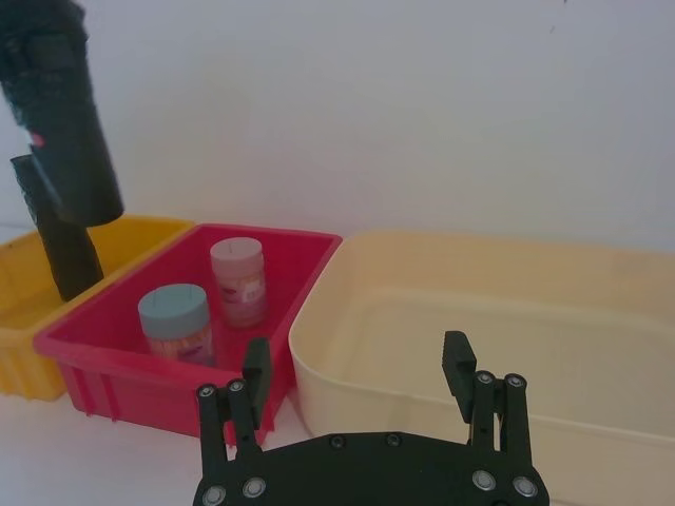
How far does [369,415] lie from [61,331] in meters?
0.241

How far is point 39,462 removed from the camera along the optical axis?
0.285 metres

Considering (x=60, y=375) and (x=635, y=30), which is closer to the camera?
(x=60, y=375)

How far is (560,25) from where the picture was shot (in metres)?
0.413

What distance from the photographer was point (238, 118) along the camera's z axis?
1.710 feet

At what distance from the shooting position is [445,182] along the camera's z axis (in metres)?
0.499

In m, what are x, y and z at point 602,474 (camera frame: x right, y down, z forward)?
(0.145, 0.122, 0.225)

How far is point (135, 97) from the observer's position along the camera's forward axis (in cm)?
54.0

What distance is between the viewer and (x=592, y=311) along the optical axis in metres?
0.446

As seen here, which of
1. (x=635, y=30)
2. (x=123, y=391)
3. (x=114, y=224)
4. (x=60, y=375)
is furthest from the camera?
(x=114, y=224)

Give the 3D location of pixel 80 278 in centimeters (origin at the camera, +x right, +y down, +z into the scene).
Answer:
(-28.3, 2.9, 45.4)

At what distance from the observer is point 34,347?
0.292 metres

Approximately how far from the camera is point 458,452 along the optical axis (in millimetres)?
107

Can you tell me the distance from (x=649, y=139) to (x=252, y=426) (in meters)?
0.500

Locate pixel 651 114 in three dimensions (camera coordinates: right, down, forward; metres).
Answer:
(0.325, -0.143, 0.426)

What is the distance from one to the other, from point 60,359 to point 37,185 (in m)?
0.208

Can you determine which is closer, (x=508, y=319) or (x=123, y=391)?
(x=123, y=391)

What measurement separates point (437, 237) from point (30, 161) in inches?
16.31

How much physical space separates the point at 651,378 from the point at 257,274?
1.198 ft

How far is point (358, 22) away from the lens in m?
0.450

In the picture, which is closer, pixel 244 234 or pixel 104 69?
pixel 244 234

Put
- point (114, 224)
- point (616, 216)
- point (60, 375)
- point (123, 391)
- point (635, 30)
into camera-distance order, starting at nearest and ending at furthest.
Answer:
point (123, 391), point (60, 375), point (635, 30), point (616, 216), point (114, 224)

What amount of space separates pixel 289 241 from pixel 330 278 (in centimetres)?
10.0
